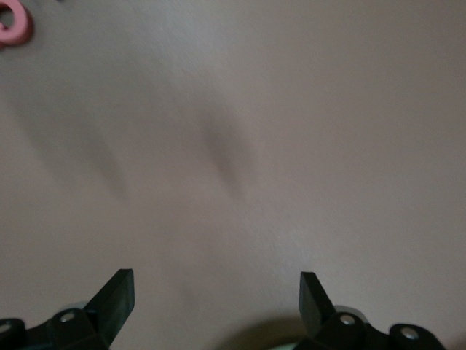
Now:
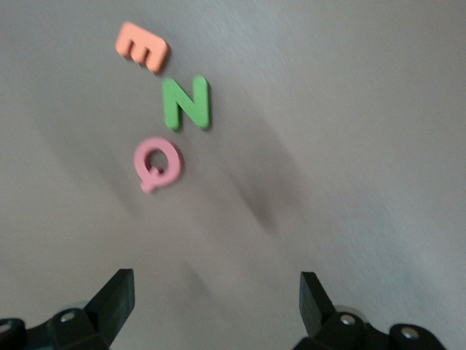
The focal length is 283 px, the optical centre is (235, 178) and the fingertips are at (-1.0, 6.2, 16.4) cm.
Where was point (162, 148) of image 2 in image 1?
[8, 3]
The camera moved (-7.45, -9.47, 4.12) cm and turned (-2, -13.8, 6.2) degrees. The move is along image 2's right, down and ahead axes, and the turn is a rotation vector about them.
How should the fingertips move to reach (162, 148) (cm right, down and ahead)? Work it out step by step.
Match in image 1: (8, 3)
Lens distortion: small
With the camera's turn undone = (8, 3) rotated by (2, 13.8, -6.2) degrees = (86, 35)
Parallax in y = 35 - 148 = -113 px
Pixels from centre = 35 - 178 = -143 px
Depth = (focal length * move down - pixels from centre * move ahead) / parallax = (283 * (-9.47) - (-143) * 4.12) / (-113) = (-2680.01 - (-589.16)) / (-113) = -2090.85 / (-113) = 18.5 cm
Right of the camera = (x - centre x) * depth / focal length = (162 - 235) * 18.5 / 283 = -4.8 cm
Down from the camera = (y - centre y) * depth / focal length = (148 - 178) * 18.5 / 283 = -2.0 cm
From the fingertips = (right, down, depth) - fingertips = (-4.8, -2.0, 18.5) - (-1.0, 6.2, 16.4) = (-3.8, -8.2, 2.1) cm
Between the fingers? no
